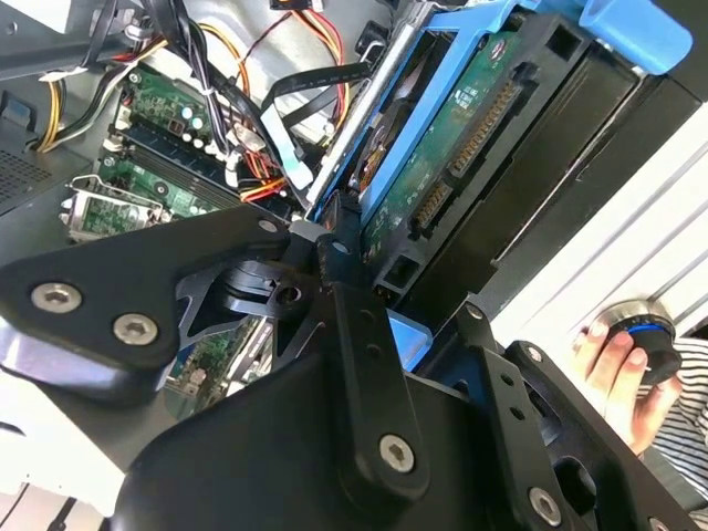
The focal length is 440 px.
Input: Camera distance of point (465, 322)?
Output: I'd say 11.7 cm.
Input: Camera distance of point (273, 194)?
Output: I'd say 34.2 cm.
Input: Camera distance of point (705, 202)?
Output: I'd say 35.7 cm.
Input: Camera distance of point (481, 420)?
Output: I'd say 8.3 cm.
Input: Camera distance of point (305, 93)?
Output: I'd say 32.8 cm.
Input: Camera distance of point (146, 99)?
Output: I'd say 31.9 cm.
